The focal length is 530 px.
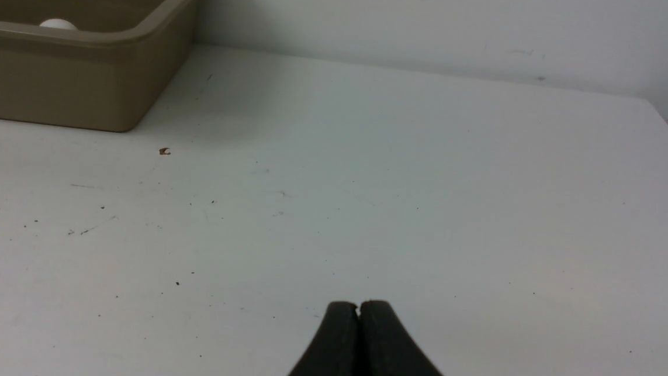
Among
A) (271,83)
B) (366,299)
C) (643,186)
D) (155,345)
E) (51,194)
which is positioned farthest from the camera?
(271,83)

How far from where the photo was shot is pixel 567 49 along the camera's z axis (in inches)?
22.31

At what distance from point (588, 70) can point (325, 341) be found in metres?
0.579

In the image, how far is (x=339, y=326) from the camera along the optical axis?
0.328ft

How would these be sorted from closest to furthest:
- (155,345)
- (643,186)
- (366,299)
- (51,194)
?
(155,345) → (366,299) → (51,194) → (643,186)

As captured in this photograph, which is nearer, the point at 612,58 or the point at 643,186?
the point at 643,186

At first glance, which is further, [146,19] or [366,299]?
[146,19]

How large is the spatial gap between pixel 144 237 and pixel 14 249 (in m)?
0.072

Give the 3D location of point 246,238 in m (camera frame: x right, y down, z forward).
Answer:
(-0.057, 0.033, 0.343)

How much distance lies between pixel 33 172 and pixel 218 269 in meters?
0.162

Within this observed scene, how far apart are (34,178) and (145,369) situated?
0.185 meters

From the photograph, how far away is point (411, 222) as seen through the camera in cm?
37.4

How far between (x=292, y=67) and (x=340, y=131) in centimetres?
13.2

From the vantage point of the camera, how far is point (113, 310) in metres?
0.288

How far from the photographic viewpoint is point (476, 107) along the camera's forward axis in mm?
530

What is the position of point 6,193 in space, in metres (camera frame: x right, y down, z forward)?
(-0.216, 0.004, 0.356)

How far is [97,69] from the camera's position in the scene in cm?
37.2

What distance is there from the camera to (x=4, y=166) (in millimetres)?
380

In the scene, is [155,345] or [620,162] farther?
[620,162]

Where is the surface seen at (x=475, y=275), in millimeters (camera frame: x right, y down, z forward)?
(91, 56, 337)

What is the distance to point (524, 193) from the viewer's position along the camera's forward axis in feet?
1.368

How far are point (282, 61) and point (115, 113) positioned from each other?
21.1 centimetres

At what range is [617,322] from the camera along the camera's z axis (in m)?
0.317
